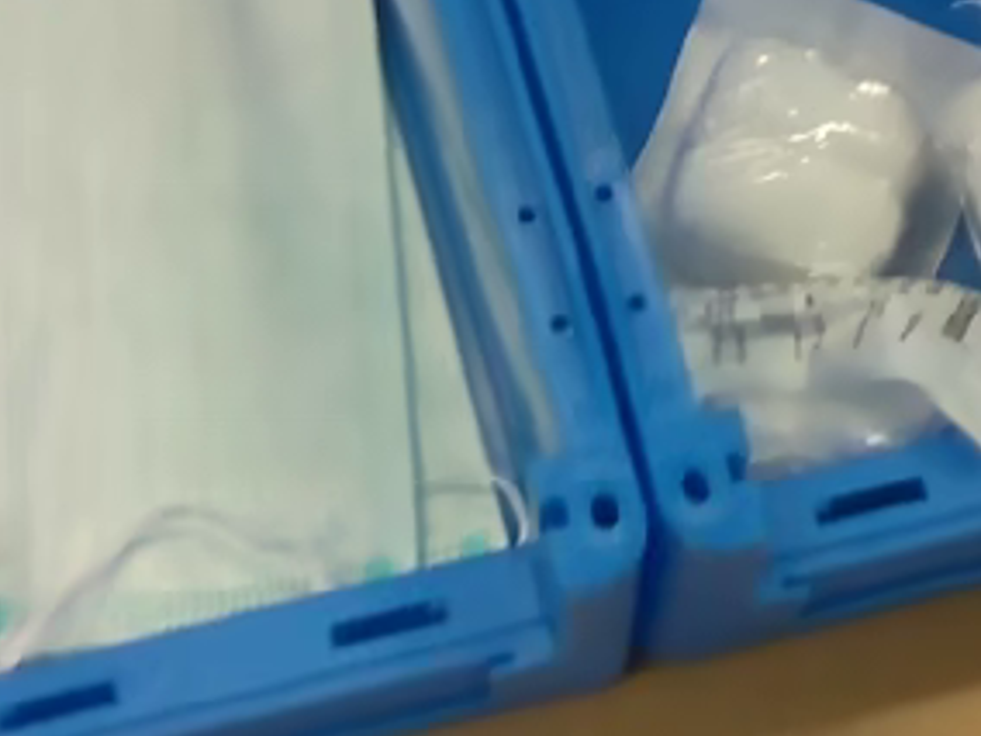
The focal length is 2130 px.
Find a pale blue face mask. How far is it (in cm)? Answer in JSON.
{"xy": [202, 354], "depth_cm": 44.2}
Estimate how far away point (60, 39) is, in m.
0.47
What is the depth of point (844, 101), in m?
0.44
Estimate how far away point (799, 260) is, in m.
0.44
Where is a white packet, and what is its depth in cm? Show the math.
Position in the image: (837, 371)
Opposite edges: (860, 282), (872, 448)
Span in the image = √((872 − 860)² + (448 − 282)²) = 166 px
Real span ≈ 3.3 cm
Distance = focal length × real span ÷ span in the image = 2130 × 3.3 ÷ 166 = 42.3 cm
